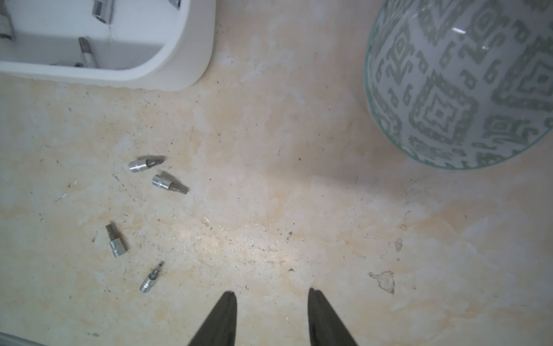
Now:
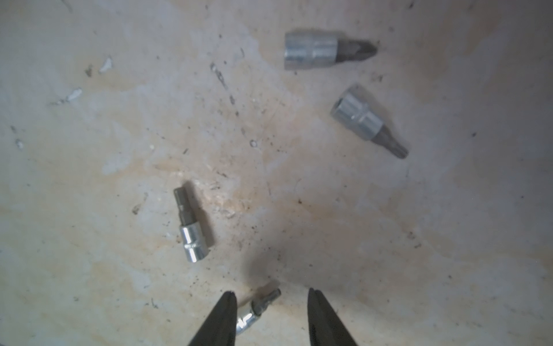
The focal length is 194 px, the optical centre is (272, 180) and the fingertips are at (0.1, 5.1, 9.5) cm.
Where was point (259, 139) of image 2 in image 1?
[136, 197]
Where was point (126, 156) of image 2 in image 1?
[86, 216]
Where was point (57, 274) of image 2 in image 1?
[60, 284]
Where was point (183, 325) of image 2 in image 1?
[124, 299]
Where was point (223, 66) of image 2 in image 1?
[117, 174]
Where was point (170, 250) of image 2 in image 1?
[111, 256]
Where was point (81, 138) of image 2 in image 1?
[67, 212]
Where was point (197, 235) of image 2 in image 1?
[117, 244]
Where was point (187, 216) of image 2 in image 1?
[112, 236]
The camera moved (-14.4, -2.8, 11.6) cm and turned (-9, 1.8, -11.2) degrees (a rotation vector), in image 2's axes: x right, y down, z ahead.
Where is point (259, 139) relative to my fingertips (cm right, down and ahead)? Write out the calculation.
Match in image 1: (136, 197)
Lens distortion: small
With the camera's turn undone = (136, 197) rotated by (9, -1.8, 11.2) degrees = (128, 138)
Disparity in x = 128 − 259 = -131 px
Pixels from centre = 128 − 272 = -144 px
Depth = (focal length × move right − pixels from centre × move ahead) ÷ disparity = (194 × (-14.4) − (-144) × 11.6) ÷ (-131) = (-2793.6 − (-1670.4)) ÷ (-131) = -1123.2 ÷ (-131) = 8.6 cm
Right of the camera = (x − centre x) × depth ÷ focal length = (259 − 272) × 8.6 ÷ 194 = -0.6 cm
Down from the camera = (y − centre y) × depth ÷ focal length = (139 − 180) × 8.6 ÷ 194 = -1.8 cm
From the fingertips = (right, down, depth) − fingertips = (-0.6, -1.8, 8.6) − (0.1, 5.1, 9.5) = (-0.7, -6.9, -0.9) cm
If I closed now, would that point be between the fingertips? no
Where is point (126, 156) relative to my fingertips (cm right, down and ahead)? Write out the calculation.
Match in image 1: (86, 216)
Lens distortion: small
With the camera's turn undone = (86, 216) rotated by (9, -1.8, 11.2) degrees = (74, 148)
Disparity in x = 74 − 126 = -52 px
Pixels from centre = 74 − 272 = -198 px
Depth = (focal length × move right − pixels from centre × move ahead) ÷ disparity = (194 × (-14.4) − (-198) × 11.6) ÷ (-52) = (-2793.6 − (-2296.8)) ÷ (-52) = -496.8 ÷ (-52) = 9.6 cm
Right of the camera = (x − centre x) × depth ÷ focal length = (126 − 272) × 9.6 ÷ 194 = -7.2 cm
Down from the camera = (y − centre y) × depth ÷ focal length = (156 − 180) × 9.6 ÷ 194 = -1.2 cm
From the fingertips = (right, down, depth) − fingertips = (-7.2, -1.2, 9.6) − (0.1, 5.1, 9.5) = (-7.3, -6.3, 0.1) cm
If I closed now, would that point be between the fingertips? no
